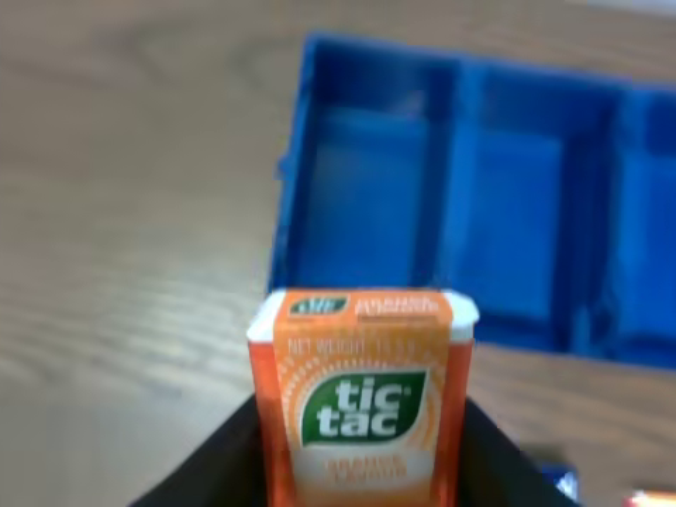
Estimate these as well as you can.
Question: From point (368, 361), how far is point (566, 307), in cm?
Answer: 28.6 centimetres

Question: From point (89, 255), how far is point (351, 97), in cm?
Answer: 22.2 centimetres

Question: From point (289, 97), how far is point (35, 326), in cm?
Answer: 24.7 centimetres

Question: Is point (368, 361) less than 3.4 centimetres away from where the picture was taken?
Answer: nope

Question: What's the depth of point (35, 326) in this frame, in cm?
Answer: 32.5 centimetres

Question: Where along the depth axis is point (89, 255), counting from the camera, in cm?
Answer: 33.3 centimetres

